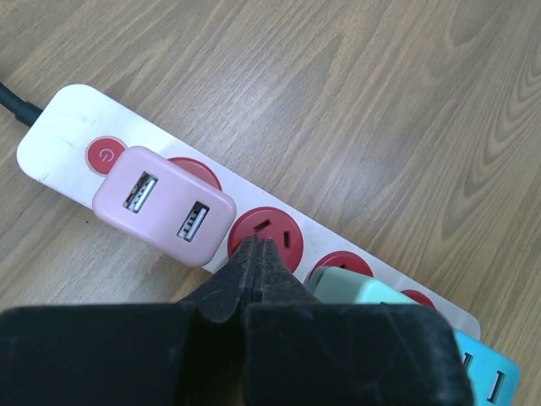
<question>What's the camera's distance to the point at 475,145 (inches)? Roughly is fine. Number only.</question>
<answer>9</answer>
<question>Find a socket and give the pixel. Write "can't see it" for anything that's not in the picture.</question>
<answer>68,127</answer>
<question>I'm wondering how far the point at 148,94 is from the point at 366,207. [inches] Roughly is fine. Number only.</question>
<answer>6</answer>
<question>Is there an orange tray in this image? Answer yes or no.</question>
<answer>No.</answer>
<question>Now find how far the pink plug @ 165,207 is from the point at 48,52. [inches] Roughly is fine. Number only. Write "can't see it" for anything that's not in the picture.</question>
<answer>5</answer>
